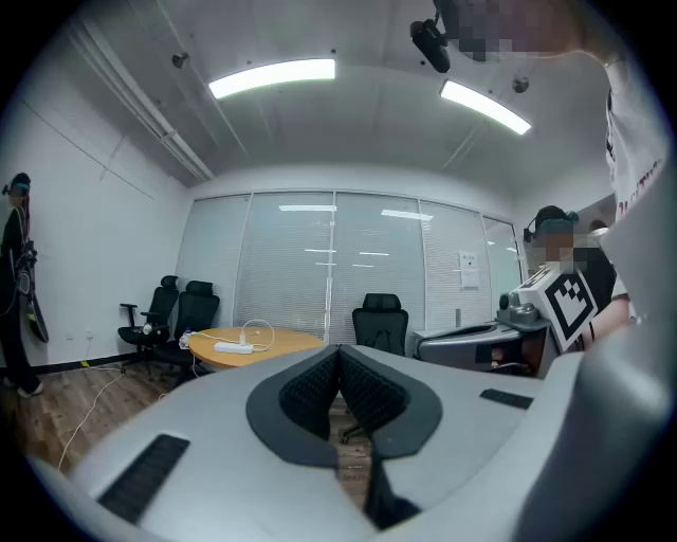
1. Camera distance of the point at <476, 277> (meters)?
1.66 m.
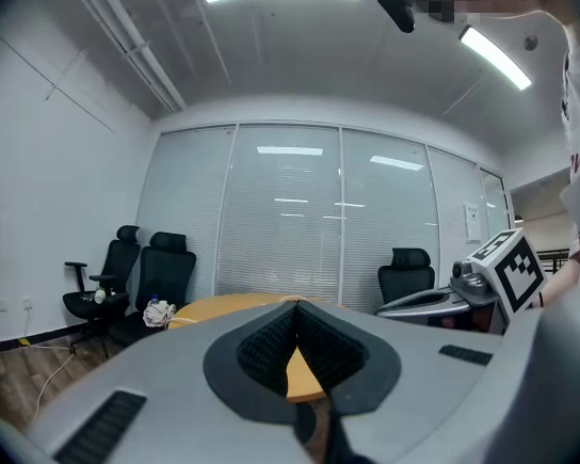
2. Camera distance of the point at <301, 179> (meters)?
1.38 m.
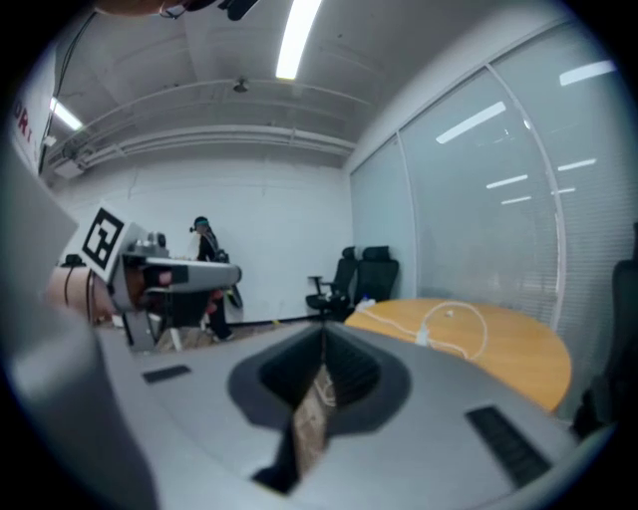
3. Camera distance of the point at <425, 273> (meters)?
1.12 m.
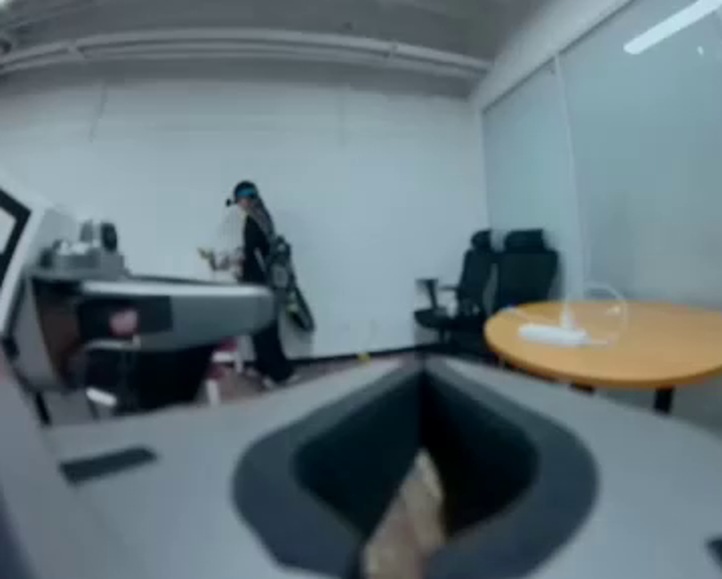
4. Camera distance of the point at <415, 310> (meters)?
2.80 m.
